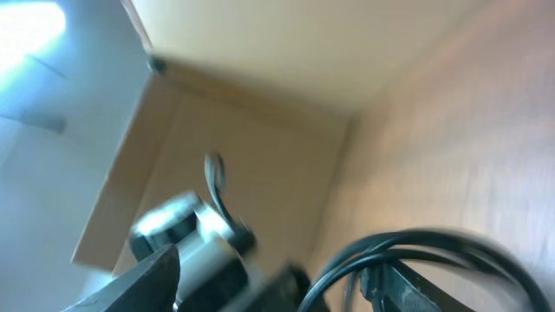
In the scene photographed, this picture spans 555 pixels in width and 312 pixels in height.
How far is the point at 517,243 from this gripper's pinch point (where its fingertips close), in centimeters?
30.6

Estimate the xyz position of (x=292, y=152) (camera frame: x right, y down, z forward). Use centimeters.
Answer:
(6.3, -0.9, 98.0)

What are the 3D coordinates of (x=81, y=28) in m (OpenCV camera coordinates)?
(-1.630, -1.079, 2.355)

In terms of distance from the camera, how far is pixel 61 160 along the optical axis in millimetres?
2171

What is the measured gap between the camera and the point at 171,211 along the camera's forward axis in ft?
0.743

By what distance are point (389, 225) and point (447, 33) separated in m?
0.389

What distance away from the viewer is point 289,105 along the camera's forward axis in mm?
1008

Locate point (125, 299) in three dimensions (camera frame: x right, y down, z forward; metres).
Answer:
(-0.032, 0.031, 0.061)

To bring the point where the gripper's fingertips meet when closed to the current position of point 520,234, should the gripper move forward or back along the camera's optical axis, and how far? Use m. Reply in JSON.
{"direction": "forward", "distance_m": 0.180}

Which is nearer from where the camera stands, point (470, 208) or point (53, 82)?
point (470, 208)

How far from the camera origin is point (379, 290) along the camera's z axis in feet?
0.274

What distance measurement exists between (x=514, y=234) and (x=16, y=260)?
9.283 feet

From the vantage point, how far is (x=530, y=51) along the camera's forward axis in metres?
0.341

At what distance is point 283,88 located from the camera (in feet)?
3.284

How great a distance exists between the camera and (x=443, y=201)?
1.303ft

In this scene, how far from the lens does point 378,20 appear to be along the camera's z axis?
0.571 metres

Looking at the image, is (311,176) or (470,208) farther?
(311,176)

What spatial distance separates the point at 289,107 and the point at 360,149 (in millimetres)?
320

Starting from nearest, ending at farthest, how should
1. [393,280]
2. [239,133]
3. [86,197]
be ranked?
[393,280] → [239,133] → [86,197]

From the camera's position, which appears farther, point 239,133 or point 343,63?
point 239,133

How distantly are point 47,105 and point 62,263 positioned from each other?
123.1 cm

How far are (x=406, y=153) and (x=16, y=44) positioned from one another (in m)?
2.493

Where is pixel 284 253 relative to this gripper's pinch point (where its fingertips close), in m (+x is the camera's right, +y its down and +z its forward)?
(0.034, 0.290, 0.835)

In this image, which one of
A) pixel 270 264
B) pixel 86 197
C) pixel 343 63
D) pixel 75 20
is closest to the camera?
pixel 343 63

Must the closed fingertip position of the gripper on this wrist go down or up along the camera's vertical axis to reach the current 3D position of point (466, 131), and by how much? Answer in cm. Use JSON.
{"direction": "up", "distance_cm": 7.0}

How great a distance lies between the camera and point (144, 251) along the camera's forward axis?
23.3 centimetres

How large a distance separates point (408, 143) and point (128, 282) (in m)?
0.570
